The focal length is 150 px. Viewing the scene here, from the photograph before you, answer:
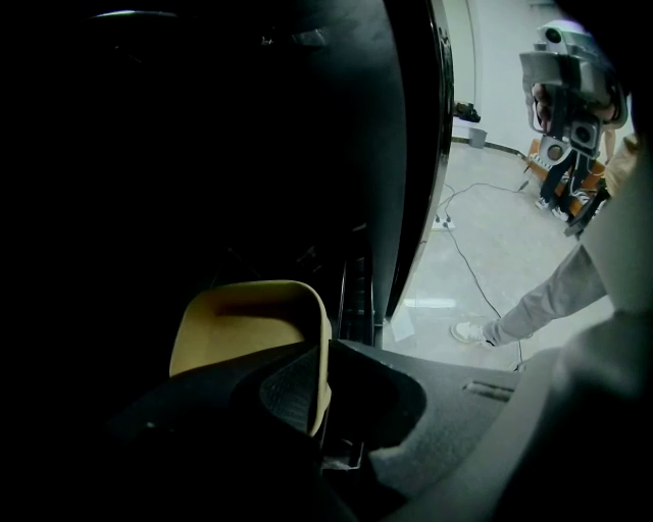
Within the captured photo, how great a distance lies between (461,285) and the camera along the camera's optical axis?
2.425 feet

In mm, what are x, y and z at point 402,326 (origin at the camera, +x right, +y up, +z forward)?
(379, -338, 740)

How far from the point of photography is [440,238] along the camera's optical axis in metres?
0.971

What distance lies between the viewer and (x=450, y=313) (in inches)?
26.98

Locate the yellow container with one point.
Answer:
(245, 327)

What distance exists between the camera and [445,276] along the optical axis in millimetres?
807

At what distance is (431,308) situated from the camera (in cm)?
74.1

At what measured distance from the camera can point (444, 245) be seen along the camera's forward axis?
0.927 metres

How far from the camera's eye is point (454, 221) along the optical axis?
3.298ft

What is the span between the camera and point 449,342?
61.1cm

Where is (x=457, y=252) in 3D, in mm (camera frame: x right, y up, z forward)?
(849, 70, 864)
